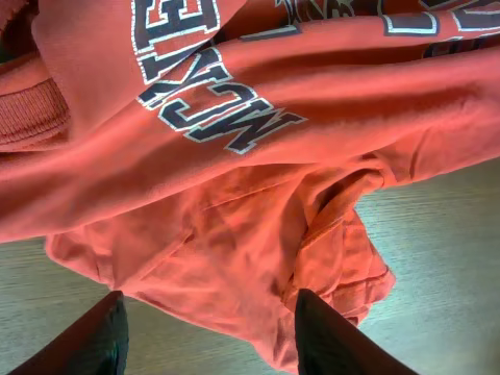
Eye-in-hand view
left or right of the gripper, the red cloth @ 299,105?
right

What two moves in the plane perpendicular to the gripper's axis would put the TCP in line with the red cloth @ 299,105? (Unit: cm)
right by 4.7, then up by 3.2

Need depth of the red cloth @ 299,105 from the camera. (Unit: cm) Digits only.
18.3

